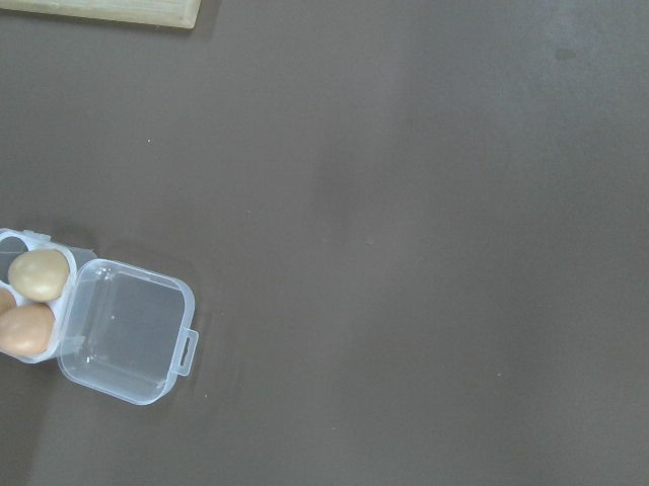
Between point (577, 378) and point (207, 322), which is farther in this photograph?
point (207, 322)

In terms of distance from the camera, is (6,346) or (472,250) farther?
(6,346)

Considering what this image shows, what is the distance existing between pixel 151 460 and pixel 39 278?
0.574ft

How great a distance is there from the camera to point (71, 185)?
437mm

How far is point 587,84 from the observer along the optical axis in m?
0.318

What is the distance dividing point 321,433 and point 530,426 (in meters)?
0.146

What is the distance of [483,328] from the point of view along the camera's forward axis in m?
0.325

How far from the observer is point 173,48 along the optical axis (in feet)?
1.367

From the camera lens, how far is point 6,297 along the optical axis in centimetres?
39.7

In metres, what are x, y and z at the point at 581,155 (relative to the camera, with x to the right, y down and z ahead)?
(0.173, -0.058, 0.316)

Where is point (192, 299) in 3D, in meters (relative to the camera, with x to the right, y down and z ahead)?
(-0.107, 0.046, 0.376)

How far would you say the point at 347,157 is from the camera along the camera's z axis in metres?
0.363

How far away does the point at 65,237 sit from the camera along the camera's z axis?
1.423ft

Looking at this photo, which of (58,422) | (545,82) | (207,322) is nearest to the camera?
(545,82)

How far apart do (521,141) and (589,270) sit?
0.099m

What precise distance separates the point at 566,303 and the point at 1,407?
49.6cm

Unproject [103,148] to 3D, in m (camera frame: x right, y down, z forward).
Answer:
(-0.203, -0.086, 0.430)

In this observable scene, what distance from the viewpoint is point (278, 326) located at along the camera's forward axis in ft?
1.207

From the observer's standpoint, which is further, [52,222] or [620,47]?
[52,222]

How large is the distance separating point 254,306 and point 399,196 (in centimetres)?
14.3

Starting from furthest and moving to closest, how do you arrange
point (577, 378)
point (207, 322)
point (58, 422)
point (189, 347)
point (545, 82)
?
point (58, 422)
point (207, 322)
point (189, 347)
point (545, 82)
point (577, 378)

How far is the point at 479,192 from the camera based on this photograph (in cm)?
33.3
